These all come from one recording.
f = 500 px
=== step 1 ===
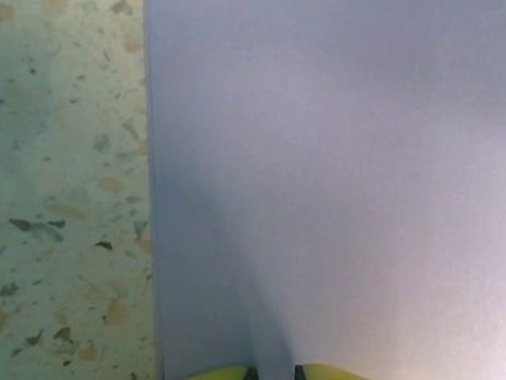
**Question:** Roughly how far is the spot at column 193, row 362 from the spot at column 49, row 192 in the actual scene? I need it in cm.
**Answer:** 3.8

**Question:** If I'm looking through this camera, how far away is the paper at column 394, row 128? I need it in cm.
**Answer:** 9.5

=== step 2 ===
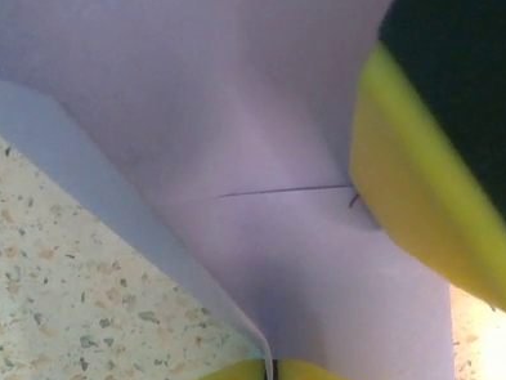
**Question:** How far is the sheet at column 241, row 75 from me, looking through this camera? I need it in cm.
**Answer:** 9.8

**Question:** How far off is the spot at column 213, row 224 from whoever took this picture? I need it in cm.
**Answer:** 9.9

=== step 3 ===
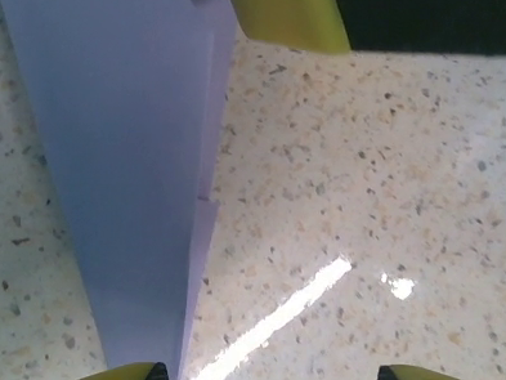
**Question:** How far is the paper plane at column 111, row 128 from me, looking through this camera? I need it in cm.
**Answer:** 13.7

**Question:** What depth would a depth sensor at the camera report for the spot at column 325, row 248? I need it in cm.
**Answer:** 15.8

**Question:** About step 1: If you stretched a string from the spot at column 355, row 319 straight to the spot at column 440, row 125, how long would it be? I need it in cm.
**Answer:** 4.3

